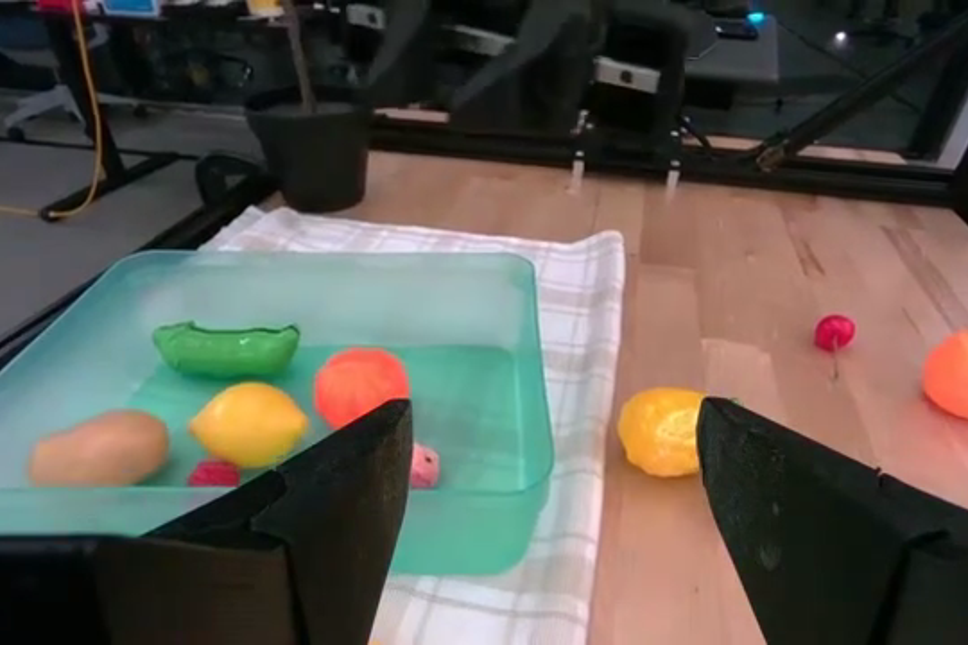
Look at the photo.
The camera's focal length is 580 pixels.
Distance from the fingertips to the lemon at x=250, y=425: 22.1 cm.
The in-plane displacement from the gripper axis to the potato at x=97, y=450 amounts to 19.6 cm to the left and 8.7 cm down.
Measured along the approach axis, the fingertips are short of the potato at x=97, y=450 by 13.0 cm.
